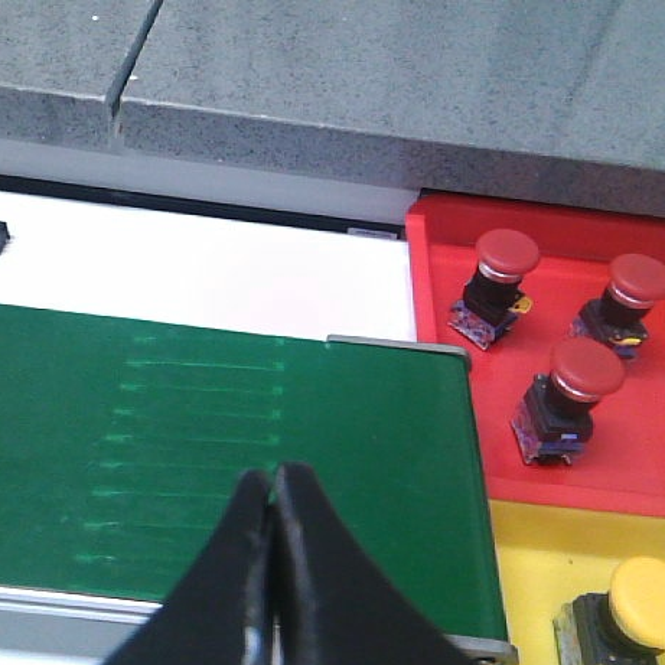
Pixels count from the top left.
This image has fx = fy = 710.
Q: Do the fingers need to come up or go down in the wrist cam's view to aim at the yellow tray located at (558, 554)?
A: Head down to aim at the yellow tray located at (558, 554).
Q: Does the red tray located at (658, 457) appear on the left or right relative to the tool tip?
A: Confirmed: right.
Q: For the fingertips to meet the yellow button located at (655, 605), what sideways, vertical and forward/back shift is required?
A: 15.3 cm to the right, 13.5 cm down and 13.6 cm forward, gripper frame.
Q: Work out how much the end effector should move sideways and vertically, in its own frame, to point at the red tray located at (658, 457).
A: The in-plane displacement from the gripper axis to the red tray located at (658, 457) amounts to 22.8 cm to the right and 15.1 cm down.
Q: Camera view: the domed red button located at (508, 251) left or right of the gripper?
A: Right for the domed red button located at (508, 251).
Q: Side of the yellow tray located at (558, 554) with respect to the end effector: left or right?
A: The answer is right.
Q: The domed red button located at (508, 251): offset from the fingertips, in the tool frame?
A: Using the gripper's own axes, the move from the fingertips to the domed red button located at (508, 251) is 13.9 cm to the right, 3.6 cm down and 32.1 cm forward.
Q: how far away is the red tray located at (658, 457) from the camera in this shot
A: Its depth is about 42.9 cm.
